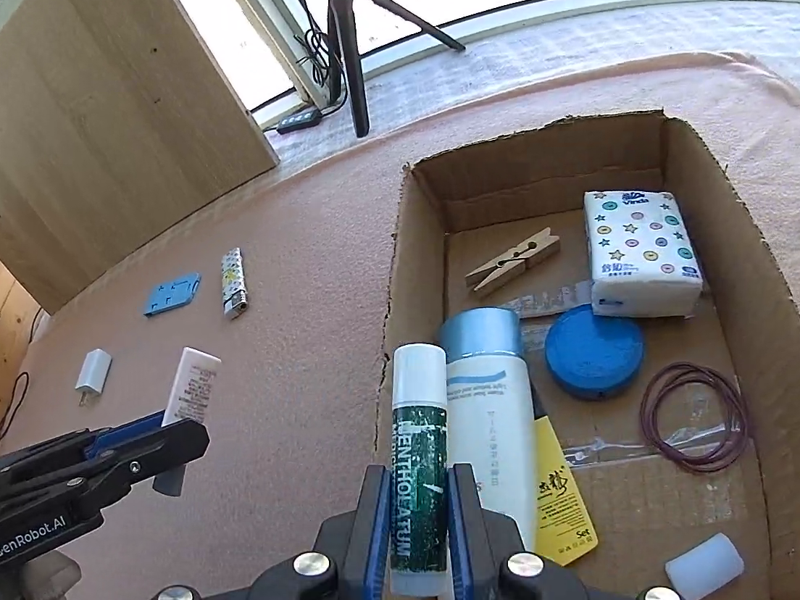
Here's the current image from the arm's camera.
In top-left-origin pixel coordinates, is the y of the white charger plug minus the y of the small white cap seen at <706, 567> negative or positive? negative
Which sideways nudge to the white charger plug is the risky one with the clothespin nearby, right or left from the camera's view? right
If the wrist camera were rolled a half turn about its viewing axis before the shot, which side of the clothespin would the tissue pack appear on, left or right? left
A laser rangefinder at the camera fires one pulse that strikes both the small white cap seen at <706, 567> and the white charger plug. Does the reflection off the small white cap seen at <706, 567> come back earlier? yes
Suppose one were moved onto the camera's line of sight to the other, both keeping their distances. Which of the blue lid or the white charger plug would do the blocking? the blue lid
